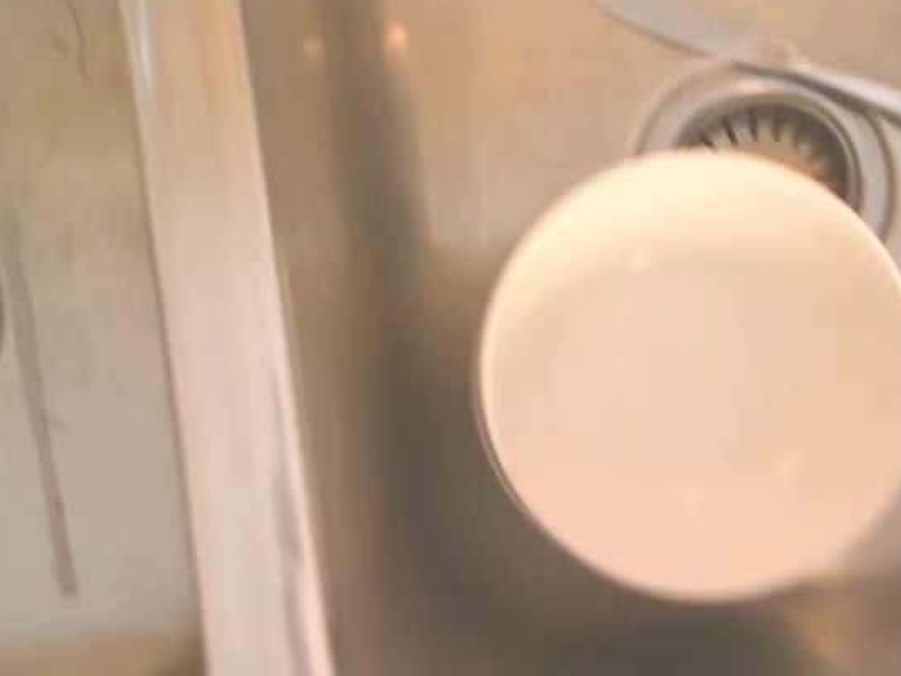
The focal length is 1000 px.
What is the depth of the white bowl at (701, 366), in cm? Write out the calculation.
True size ≈ 15.1 cm
Edge pixels: (545, 218), (862, 535)
Size in pixels = √((862 - 545)² + (535 - 218)²) = 448 px
Distance = focal length · true size / size in pixels = 1000 · 15.1 / 448 = 33.7 cm
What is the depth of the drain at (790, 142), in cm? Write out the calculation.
True size ≈ 10.7 cm
Edge pixels: (665, 98), (894, 179)
Size in pixels = √((894 - 665)² + (179 - 98)²) = 243 px
Distance = focal length · true size / size in pixels = 1000 · 10.7 / 243 = 44.0 cm
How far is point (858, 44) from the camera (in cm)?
44.3
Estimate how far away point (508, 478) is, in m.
0.336
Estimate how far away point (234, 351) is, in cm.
23.9
